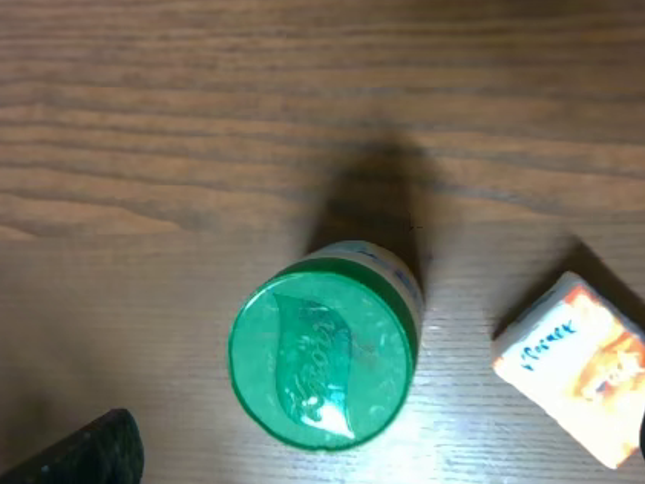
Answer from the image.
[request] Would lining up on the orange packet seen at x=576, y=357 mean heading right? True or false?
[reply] True.
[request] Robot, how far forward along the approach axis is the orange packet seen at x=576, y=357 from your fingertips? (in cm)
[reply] 10.2 centimetres.
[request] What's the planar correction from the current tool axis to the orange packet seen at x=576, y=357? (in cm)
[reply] Right by 8.2 centimetres, then down by 5.2 centimetres.
